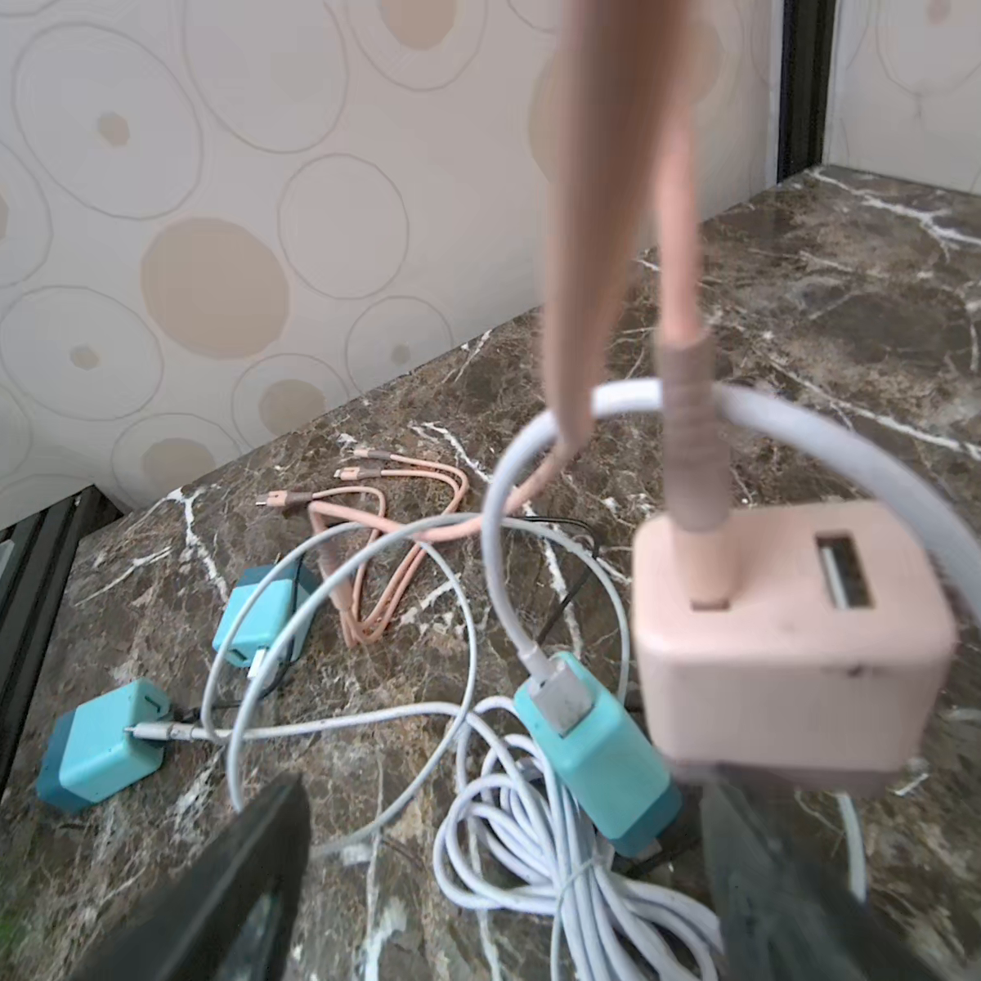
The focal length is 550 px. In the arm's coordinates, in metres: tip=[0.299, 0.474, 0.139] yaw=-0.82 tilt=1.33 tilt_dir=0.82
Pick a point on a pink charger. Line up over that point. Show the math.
Pink charger: at (790, 647)
Spot straight below the gripper: (595, 941)
Error right in the image ≈ 0.047 m
Error up in the image ≈ 0.003 m
Image right, in the arm's axes = (cos(yaw), sin(yaw)) = (cos(-0.82), sin(-0.82)) = (0.682, -0.731)
Image up, in the arm's axes = (-sin(yaw), cos(yaw)) = (0.731, 0.682)
Move = error right · image right + error up · image up = 0.047 · (0.682, -0.731) + 0.003 · (0.731, 0.682) = (0.034, -0.032) m
New position = tip + move = (0.299, 0.474) + (0.034, -0.032) = (0.333, 0.442) m
Length of the move = √(0.034² + (-0.032)²) = 0.047 m
Lined up already (within 0.02 m)? 0.047 ≥ 0.02, so no
